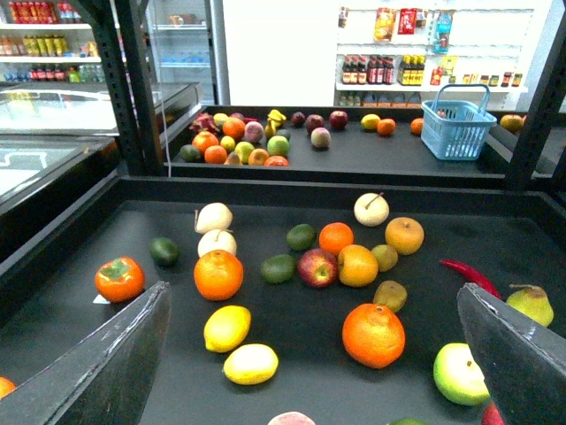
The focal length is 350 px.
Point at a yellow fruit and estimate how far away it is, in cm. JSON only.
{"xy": [358, 267], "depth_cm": 71.1}
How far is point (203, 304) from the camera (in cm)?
68.9
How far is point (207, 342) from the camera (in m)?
0.593
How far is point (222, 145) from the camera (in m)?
1.372
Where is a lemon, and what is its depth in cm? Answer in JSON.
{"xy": [226, 328], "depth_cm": 59.5}
